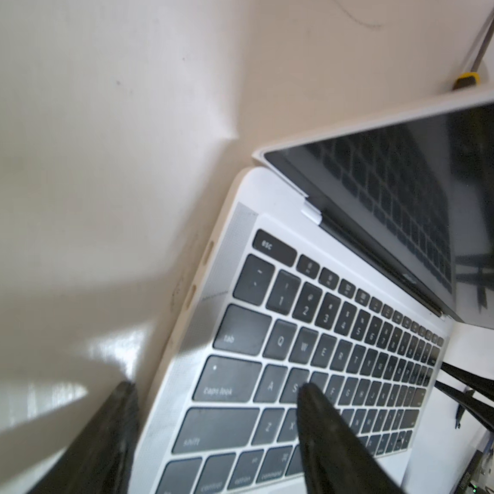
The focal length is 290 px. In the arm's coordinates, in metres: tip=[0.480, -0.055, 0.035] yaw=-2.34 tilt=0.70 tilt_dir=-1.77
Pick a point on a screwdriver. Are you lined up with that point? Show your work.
Screwdriver: at (491, 36)
Going straight down, the gripper lands at: (204, 383)
Offset right in the image ≈ 0.277 m
Offset up in the image ≈ 0.183 m
Image right, in the arm's axes = (cos(yaw), sin(yaw)) = (cos(-2.34), sin(-2.34)) = (-0.696, -0.718)
Image up, in the arm's axes = (-sin(yaw), cos(yaw)) = (0.718, -0.696)
Move = offset right * image right + offset up * image up = 0.277 * (-0.696, -0.718) + 0.183 * (0.718, -0.696) = (-0.061, -0.326) m
New position = tip + move = (0.480, -0.055) + (-0.061, -0.326) = (0.419, -0.381) m
Length of the move = sqrt((-0.061)^2 + (-0.326)^2) = 0.332 m
Lined up (within 0.02 m)? 0.332 >= 0.02, so no
